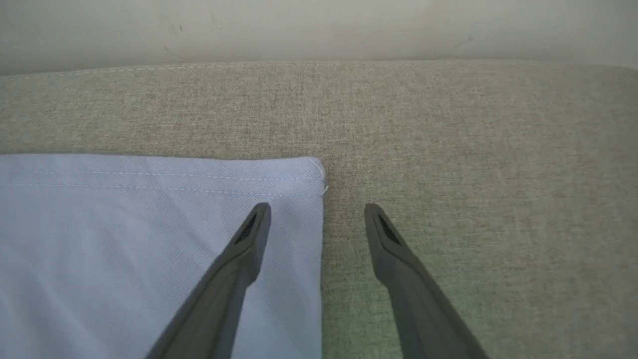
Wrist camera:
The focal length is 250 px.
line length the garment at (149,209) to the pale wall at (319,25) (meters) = 0.190
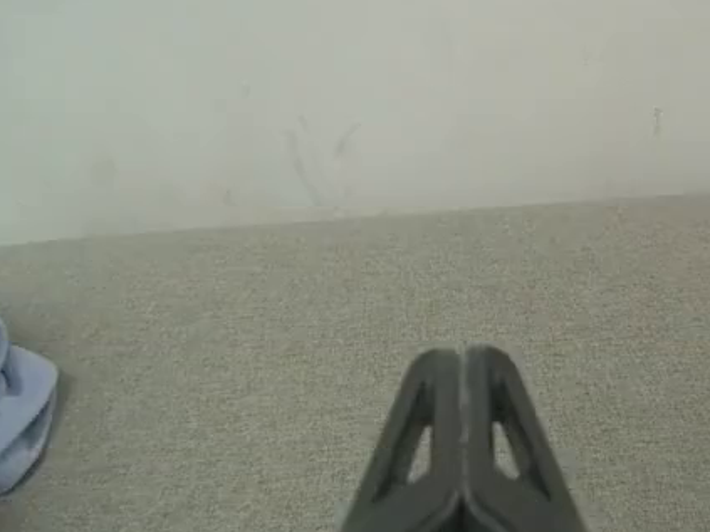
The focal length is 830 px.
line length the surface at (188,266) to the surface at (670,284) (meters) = 0.249
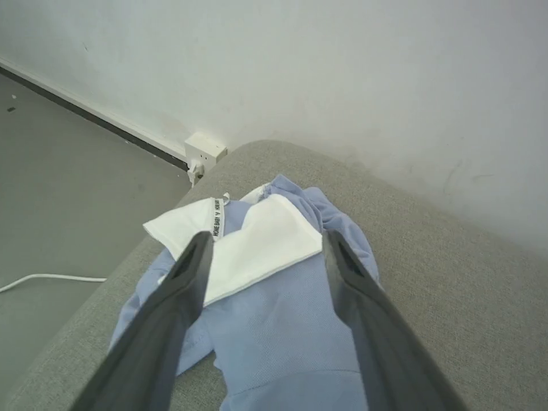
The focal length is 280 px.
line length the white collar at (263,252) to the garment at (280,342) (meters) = 0.063
